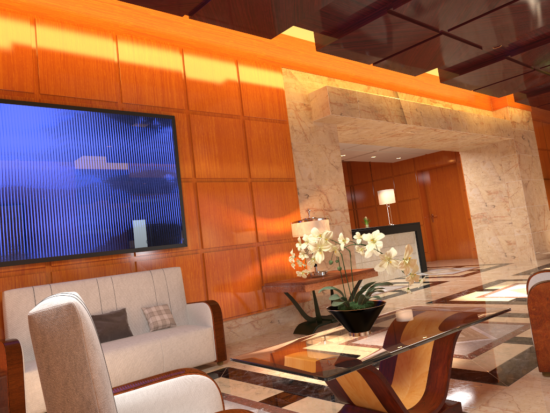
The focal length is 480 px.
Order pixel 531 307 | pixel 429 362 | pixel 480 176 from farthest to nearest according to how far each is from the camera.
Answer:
1. pixel 480 176
2. pixel 531 307
3. pixel 429 362

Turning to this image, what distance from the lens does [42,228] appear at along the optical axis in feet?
13.8

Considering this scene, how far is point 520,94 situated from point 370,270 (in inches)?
235

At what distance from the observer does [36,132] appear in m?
4.31

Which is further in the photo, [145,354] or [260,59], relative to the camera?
[260,59]

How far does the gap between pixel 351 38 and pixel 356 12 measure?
1.49ft

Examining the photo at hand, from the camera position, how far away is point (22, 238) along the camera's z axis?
409 centimetres

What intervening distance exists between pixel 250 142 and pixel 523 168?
7.67 metres

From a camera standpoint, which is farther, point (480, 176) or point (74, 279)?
point (480, 176)

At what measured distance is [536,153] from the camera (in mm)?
11497

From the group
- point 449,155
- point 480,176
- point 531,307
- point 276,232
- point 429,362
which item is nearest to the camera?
point 429,362

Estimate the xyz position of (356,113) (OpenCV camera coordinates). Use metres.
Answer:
(1.21, -1.09, 7.06)

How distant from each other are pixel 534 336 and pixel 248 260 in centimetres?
331

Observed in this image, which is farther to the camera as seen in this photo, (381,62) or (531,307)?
(381,62)

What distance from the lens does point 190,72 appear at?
18.4ft

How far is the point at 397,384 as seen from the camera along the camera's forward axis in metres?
2.78

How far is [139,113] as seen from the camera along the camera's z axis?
5.01 metres

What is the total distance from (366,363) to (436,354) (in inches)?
33.8

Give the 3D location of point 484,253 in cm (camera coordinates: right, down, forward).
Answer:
(496, 156, 1127)

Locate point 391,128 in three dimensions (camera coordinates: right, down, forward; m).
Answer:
(1.97, -1.00, 8.05)

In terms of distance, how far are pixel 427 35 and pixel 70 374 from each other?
5.57 meters

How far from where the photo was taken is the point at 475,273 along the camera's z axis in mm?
9392

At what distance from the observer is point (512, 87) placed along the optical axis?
850 centimetres
